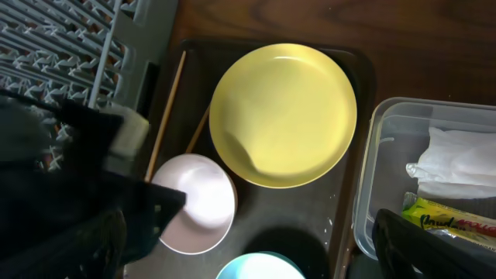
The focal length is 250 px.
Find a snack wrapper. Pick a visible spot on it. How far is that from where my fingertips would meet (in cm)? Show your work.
Where the fingertips would meet: pixel (245, 231), depth ≈ 9.5 cm
Snack wrapper: pixel (446, 213), depth ≈ 25.5 cm
Forward = object depth - fingertip depth = 25.5 - 9.5 = 16.0 cm
Right of the fingertips ≈ 20.6 cm
Down from the fingertips ≈ 4.2 cm
Total distance = √(forward² + right² + down²) = √(16.0² + 20.6² + 4.2²) = 26.4 cm
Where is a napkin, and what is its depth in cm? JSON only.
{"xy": [453, 158], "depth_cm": 24.8}
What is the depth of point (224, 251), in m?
0.332
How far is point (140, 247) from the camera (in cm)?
21.3
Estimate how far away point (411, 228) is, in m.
0.077
